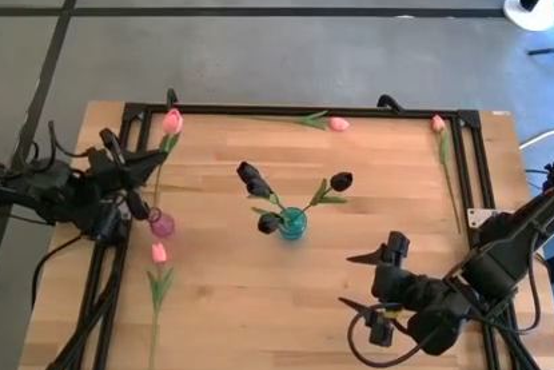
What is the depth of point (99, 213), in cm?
92.7
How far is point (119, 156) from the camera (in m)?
0.809
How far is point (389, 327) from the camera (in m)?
0.658
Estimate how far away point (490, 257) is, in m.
0.587
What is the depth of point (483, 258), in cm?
58.6
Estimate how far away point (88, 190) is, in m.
0.767
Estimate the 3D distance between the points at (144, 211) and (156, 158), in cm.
10.5
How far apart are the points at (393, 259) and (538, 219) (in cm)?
21.8
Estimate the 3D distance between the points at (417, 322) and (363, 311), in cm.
12.8
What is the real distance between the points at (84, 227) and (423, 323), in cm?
71.2
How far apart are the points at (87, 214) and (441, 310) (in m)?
0.740
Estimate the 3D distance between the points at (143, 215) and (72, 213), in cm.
13.0
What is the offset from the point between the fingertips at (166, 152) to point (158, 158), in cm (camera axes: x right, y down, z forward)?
-1.2, 1.1, -1.2
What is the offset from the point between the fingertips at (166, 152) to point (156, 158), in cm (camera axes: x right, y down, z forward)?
-1.4, 1.1, -1.2
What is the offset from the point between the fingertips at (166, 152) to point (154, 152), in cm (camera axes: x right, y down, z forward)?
-2.0, 0.1, -0.9
